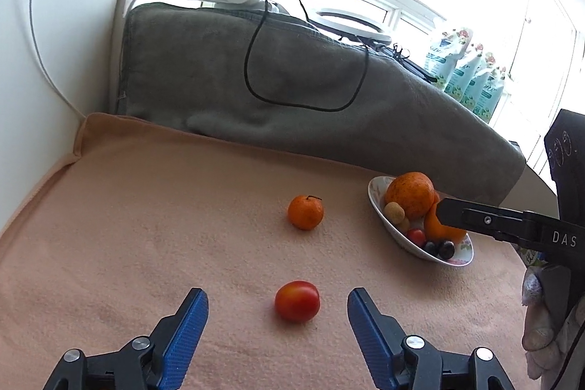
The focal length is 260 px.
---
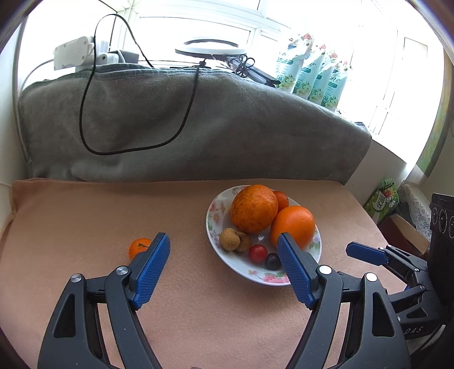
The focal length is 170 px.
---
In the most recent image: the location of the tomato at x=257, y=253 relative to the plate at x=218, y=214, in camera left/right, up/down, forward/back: 5.1cm right, 4.5cm down and 3.6cm back
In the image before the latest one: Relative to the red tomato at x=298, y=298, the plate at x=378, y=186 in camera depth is farther.
